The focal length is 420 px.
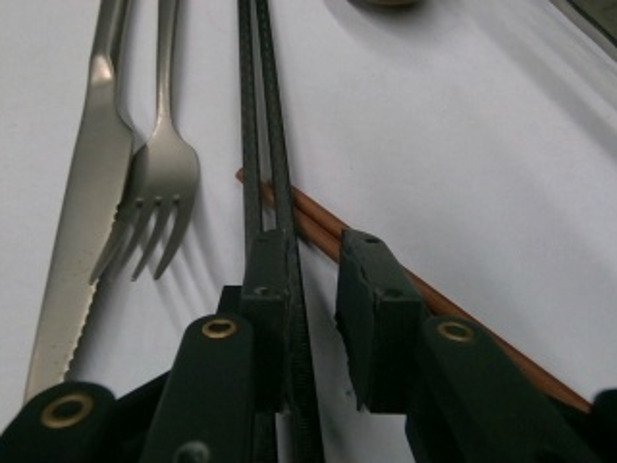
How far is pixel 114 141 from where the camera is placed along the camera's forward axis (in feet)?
0.426

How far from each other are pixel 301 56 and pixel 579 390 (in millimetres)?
132

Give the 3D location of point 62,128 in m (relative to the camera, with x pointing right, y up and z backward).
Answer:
(-0.085, 0.036, -0.137)

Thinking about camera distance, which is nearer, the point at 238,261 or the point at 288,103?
the point at 238,261

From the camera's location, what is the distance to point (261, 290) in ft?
0.233

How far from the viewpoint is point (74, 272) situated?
11.1 centimetres

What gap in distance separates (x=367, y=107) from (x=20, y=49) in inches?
5.26

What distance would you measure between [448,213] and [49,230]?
0.401ft

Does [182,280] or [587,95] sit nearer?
[182,280]

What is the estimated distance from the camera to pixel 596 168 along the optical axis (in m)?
0.139

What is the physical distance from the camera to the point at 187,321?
11.4 centimetres

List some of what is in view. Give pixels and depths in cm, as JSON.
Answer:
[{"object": "knife", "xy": [89, 193], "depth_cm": 12.2}]

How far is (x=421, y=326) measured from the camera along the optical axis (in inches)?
2.74

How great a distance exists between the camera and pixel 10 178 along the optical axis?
0.129 meters

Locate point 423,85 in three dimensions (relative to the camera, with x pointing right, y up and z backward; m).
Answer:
(0.039, 0.051, -0.149)

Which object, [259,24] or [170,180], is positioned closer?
[170,180]

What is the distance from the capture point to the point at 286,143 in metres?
0.138

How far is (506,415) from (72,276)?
107 mm
